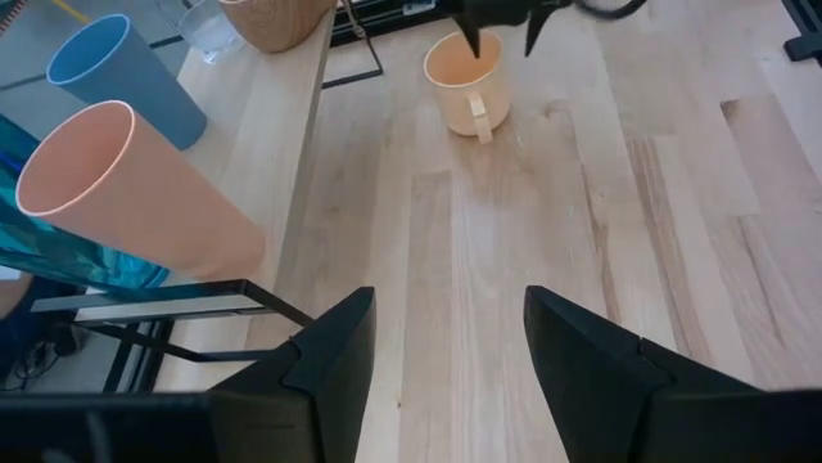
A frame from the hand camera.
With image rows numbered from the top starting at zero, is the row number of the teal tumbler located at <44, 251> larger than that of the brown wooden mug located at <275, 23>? Yes
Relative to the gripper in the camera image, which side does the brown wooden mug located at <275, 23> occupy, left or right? Left
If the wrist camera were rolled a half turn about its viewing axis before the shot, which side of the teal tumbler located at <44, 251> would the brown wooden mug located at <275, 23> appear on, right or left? Left
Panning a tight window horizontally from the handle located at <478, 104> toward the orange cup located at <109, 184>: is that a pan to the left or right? Left
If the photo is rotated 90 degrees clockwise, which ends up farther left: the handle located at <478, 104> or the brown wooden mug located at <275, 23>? The handle
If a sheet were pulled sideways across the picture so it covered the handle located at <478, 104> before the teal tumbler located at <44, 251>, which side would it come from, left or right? Right
